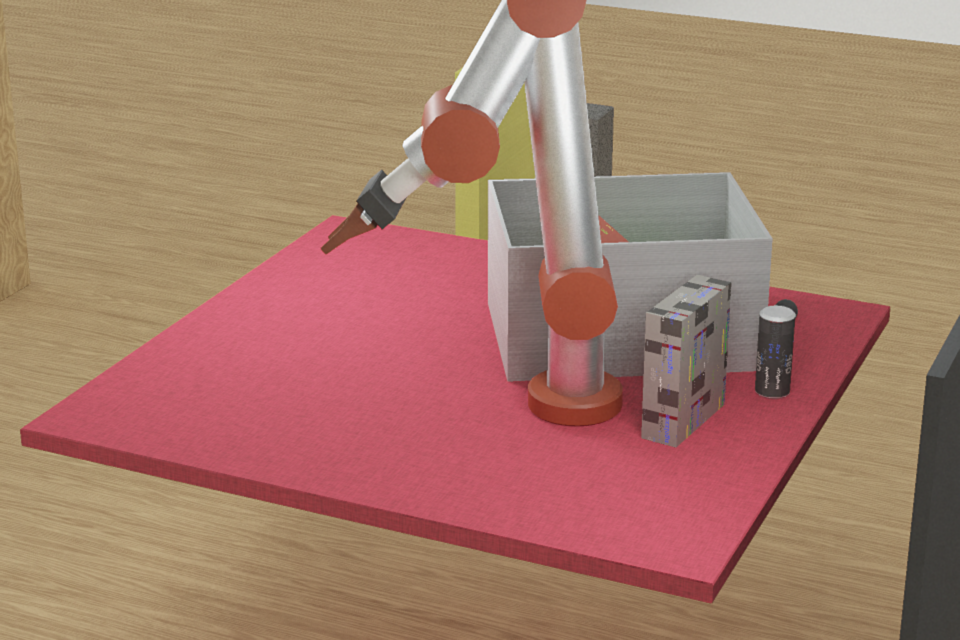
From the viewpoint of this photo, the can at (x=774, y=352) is 287 cm away.
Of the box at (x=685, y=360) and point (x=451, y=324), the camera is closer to the box at (x=685, y=360).
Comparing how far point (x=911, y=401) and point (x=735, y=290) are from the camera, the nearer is point (x=735, y=290).
